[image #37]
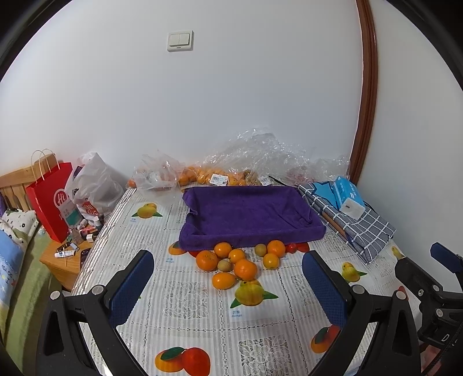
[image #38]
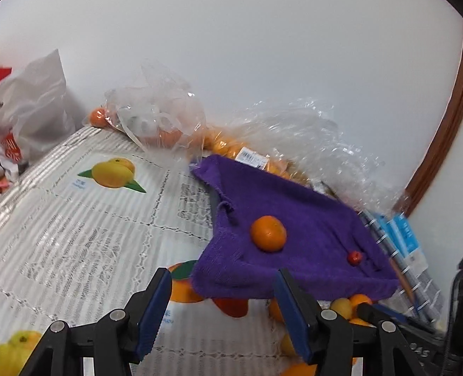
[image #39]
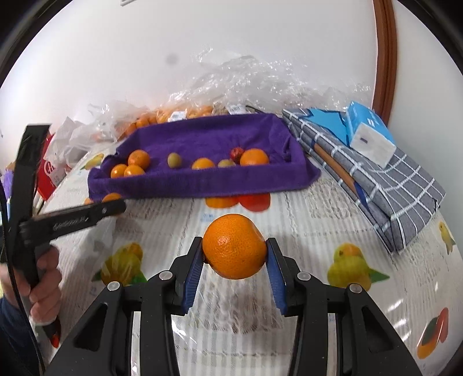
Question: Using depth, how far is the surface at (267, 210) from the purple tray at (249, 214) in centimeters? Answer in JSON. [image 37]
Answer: {"value_cm": 6.1}

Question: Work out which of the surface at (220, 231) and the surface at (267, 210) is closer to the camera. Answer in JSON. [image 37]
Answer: {"value": "surface at (220, 231)"}

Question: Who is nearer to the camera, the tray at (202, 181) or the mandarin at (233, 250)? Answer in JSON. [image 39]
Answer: {"value": "mandarin"}

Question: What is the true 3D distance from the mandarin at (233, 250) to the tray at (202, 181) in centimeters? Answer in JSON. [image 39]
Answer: {"value_cm": 13.8}

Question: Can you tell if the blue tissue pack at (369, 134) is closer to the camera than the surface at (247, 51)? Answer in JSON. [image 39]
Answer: {"value": true}

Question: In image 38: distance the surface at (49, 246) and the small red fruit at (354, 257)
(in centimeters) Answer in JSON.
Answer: {"value_cm": 38.8}

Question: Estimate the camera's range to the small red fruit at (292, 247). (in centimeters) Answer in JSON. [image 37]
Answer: {"value_cm": 37.2}

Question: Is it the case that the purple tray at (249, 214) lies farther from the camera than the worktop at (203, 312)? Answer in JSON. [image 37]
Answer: {"value": true}

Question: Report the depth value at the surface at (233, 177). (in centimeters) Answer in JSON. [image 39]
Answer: {"value_cm": 21.9}

